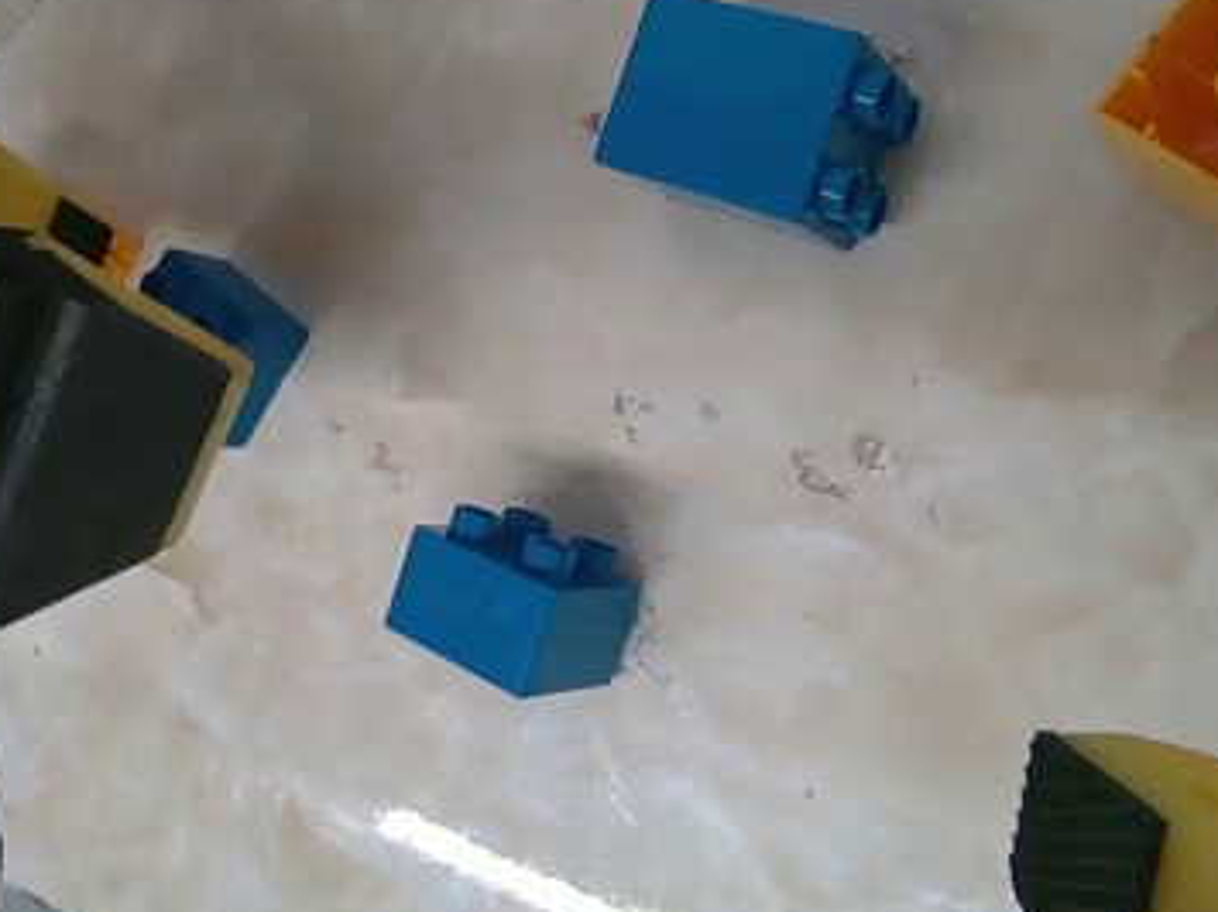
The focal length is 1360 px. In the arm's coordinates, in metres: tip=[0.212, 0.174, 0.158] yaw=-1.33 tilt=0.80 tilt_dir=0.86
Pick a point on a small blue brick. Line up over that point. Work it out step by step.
Small blue brick: pixel (536, 612)
Where the gripper would land: (971, 648)
Gap right in the image ≈ -0.062 m
Gap up in the image ≈ 0.006 m
Image right, in the arm's axes = (cos(yaw), sin(yaw)) = (cos(-1.33), sin(-1.33)) = (0.238, -0.971)
Image up, in the arm's axes = (-sin(yaw), cos(yaw)) = (0.971, 0.238)
Move = gap right × image right + gap up × image up = -0.062 × (0.238, -0.971) + 0.006 × (0.971, 0.238) = (-0.009, 0.062) m
Target = tip + move = (0.212, 0.174) + (-0.009, 0.062) = (0.203, 0.236) m
Distance to move = √((-0.009)² + 0.062²) = 0.063 m
Lined up before moving (within 0.02 m)? 0.063 ≥ 0.02, so no
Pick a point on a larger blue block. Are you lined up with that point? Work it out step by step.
Larger blue block: pixel (749, 108)
Where the gripper would land: (971, 648)
Gap right in the image ≈ -0.022 m
Gap up in the image ≈ 0.086 m
Image right, in the arm's axes = (cos(yaw), sin(yaw)) = (cos(-1.33), sin(-1.33)) = (0.238, -0.971)
Image up, in the arm's axes = (-sin(yaw), cos(yaw)) = (0.971, 0.238)
Move = gap right × image right + gap up × image up = -0.022 × (0.238, -0.971) + 0.086 × (0.971, 0.238) = (0.078, 0.042) m
Target = tip + move = (0.212, 0.174) + (0.078, 0.042) = (0.290, 0.216) m
Distance to move = √(0.078² + 0.042²) = 0.089 m
Lined up (within 0.02 m)? 0.089 ≥ 0.02, so no
